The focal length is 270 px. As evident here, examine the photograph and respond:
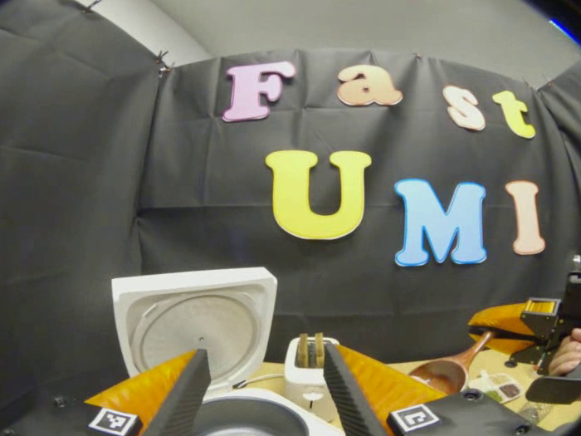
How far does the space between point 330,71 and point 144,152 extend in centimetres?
87.2

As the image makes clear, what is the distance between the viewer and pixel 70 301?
0.56 meters

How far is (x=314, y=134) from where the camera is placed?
0.92 m

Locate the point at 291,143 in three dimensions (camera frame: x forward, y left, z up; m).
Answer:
(0.925, -0.009, 0.307)

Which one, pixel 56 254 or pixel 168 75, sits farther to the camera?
pixel 168 75

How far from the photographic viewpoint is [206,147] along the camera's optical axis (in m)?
0.96

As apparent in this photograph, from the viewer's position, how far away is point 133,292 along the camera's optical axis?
0.850 ft

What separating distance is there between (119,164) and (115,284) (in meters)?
0.78

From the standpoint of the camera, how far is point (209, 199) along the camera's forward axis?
3.032 feet

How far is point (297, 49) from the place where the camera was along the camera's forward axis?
983 millimetres

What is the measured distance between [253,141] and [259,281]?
0.71 metres

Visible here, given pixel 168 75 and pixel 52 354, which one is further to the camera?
pixel 168 75

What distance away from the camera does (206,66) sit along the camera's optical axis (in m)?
1.02

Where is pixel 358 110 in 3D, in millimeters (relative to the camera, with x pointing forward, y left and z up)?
(909, -268, 466)

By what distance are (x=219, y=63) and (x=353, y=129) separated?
71.8 centimetres

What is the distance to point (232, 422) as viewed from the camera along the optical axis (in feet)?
1.21

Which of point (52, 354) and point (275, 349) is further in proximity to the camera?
point (275, 349)

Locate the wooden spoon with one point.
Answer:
[447, 374]
